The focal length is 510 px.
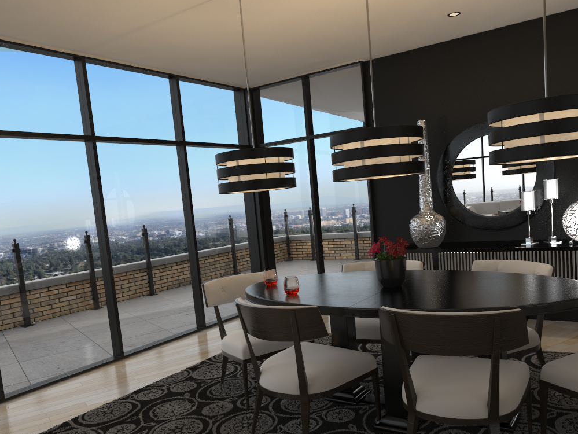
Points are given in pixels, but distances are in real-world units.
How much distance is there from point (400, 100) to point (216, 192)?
2.26 m

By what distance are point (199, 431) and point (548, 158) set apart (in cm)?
240

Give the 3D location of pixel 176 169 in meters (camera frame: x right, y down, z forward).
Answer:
(-1.19, -0.49, 5.46)

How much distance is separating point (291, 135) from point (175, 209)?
1716 mm

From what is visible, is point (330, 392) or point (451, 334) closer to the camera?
point (451, 334)

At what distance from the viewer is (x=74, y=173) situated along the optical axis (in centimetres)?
448

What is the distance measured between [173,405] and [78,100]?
2.79m

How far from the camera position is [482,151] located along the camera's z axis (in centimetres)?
501

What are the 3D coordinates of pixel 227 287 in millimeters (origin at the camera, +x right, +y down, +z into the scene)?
(-454, 525, 3748)

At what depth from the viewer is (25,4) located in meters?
3.45

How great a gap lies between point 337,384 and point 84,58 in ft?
11.9

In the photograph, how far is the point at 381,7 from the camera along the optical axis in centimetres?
409

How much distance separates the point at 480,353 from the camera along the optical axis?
210 cm

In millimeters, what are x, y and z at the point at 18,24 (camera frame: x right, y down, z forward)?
(-1916, -1360, 3760)

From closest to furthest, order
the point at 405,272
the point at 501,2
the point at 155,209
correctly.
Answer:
the point at 405,272 → the point at 501,2 → the point at 155,209

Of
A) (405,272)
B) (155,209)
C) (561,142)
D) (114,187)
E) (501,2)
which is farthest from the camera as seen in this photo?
(155,209)

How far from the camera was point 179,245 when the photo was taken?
17.8 feet

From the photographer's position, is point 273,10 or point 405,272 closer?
point 405,272

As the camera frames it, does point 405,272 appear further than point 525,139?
Yes

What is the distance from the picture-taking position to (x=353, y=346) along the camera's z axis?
10.6ft

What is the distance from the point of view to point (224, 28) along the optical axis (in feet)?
13.9

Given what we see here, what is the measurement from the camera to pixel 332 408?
310 cm

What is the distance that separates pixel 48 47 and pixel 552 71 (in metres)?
4.31
